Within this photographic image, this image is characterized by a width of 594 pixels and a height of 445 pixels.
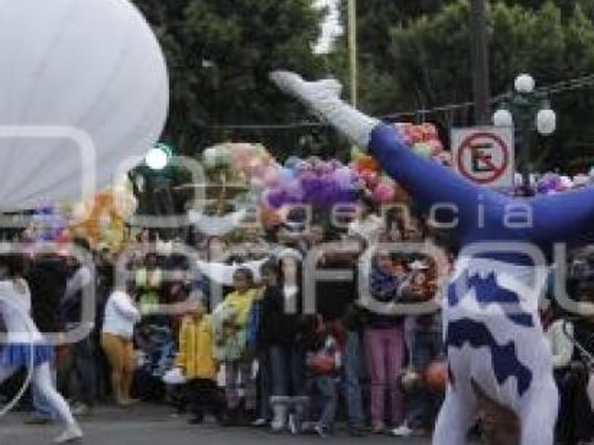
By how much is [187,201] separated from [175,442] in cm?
1165

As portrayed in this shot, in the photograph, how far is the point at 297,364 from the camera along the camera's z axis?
13.8 meters

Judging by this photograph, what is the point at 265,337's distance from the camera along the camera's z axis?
1382 cm

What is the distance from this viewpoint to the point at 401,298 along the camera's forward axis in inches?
521

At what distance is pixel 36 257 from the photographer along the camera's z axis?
47.0 feet

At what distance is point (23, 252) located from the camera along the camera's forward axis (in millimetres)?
14070

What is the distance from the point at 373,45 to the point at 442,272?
35635 millimetres

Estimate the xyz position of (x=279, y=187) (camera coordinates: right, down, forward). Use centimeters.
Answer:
(-24, -49, 1941)

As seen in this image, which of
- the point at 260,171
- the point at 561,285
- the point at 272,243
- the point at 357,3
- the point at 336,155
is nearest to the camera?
the point at 561,285

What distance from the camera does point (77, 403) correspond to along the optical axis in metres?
16.3

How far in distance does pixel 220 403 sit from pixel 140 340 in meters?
2.98

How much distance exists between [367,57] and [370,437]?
116ft

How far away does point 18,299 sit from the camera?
12447 mm

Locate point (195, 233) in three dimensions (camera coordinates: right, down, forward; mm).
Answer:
(-1498, 160, 20661)

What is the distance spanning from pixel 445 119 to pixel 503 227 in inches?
1430

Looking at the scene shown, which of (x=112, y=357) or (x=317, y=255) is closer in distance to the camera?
(x=317, y=255)

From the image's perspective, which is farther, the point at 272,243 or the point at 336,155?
the point at 336,155

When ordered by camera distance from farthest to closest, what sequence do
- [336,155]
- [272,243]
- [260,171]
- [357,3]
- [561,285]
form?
[357,3]
[336,155]
[260,171]
[272,243]
[561,285]

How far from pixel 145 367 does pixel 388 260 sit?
488 centimetres

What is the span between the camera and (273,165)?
68.4 feet

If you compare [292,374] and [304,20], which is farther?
[304,20]

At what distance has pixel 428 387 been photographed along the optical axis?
1307cm

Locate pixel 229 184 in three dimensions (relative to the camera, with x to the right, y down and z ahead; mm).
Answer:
(-1040, -586, 21363)
